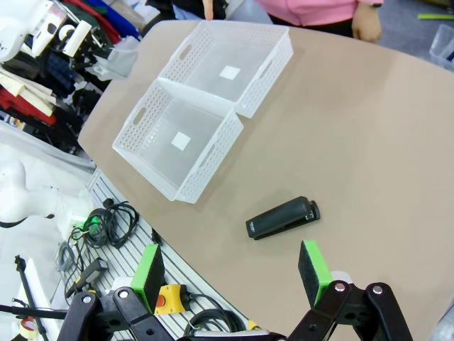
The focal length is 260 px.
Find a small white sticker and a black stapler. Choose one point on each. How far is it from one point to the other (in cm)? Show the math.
Small white sticker: at (180, 141), depth ~ 60.7 cm
Black stapler: at (300, 211), depth ~ 36.9 cm
Gap in the image plane ~ 25.7 cm
Depth gap = 60.7 - 36.9 = 23.8 cm
Straight-line distance = sqrt(gap in the image plane**2 + depth gap**2) = sqrt(25.7**2 + 23.8**2) = 35.0 cm
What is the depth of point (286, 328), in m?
0.36
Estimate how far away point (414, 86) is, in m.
0.38
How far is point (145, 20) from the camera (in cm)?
227.2
